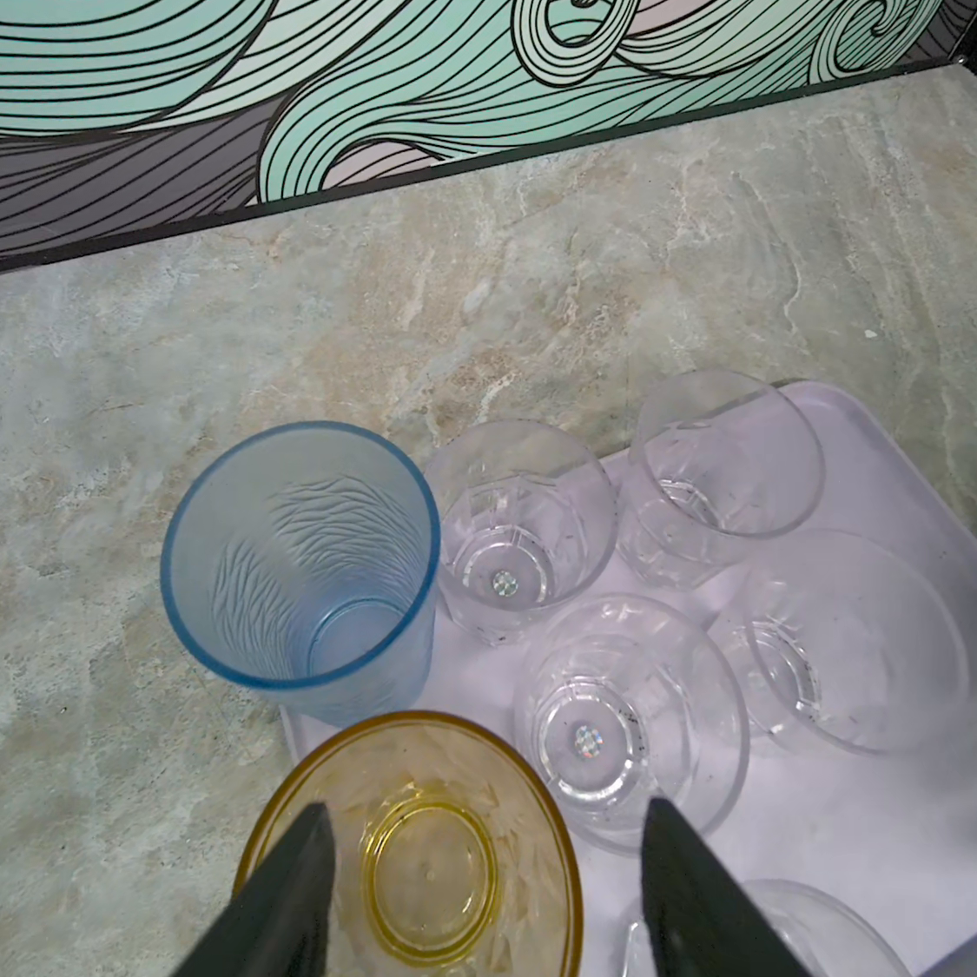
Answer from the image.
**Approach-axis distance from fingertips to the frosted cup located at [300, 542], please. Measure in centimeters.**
Approx. 14.7 centimeters.

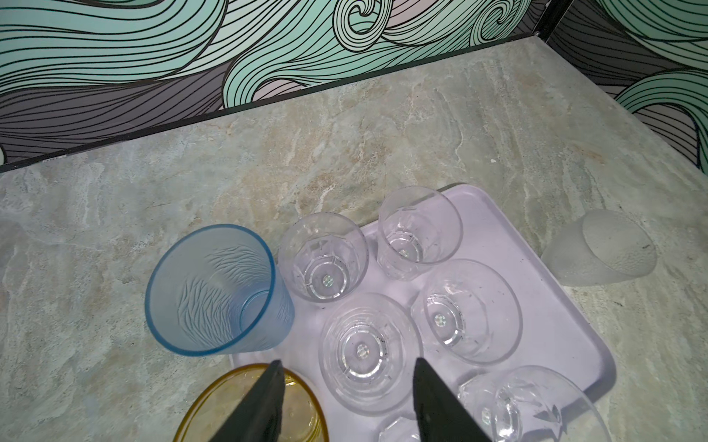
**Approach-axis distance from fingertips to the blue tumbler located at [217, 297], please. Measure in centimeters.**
Approx. 12.6 centimeters.

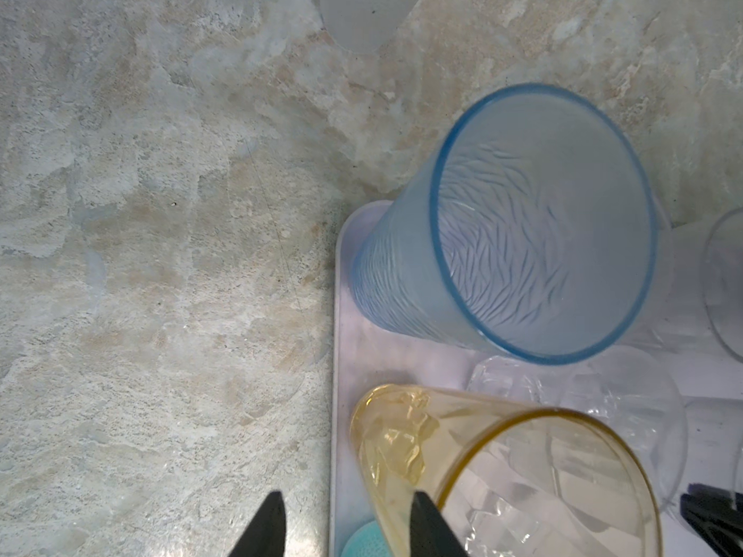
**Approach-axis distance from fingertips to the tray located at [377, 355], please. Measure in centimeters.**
Approx. 14.0 centimeters.

